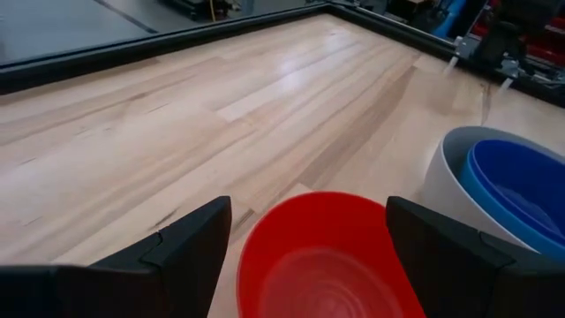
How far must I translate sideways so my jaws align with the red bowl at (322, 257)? Right 1.6 centimeters
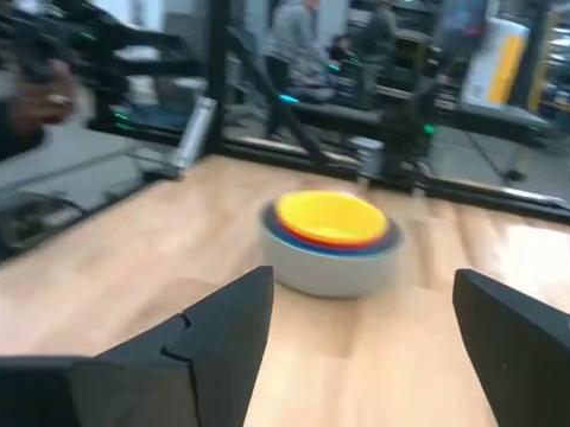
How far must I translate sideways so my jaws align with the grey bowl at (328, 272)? Left 1.7 centimeters
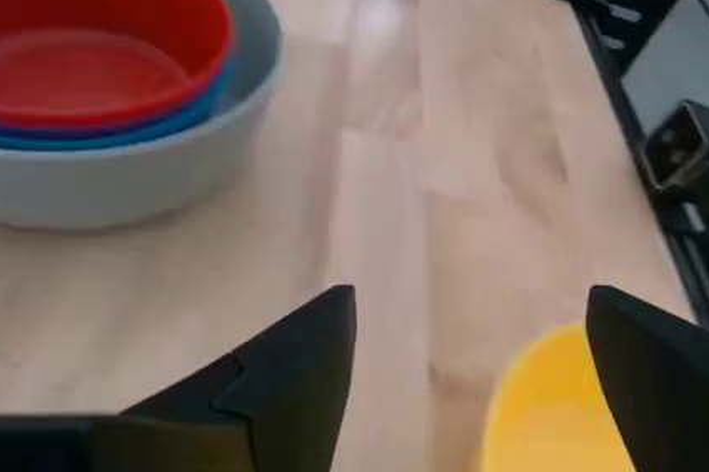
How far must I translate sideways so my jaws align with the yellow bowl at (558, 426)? Right 4.5 centimeters
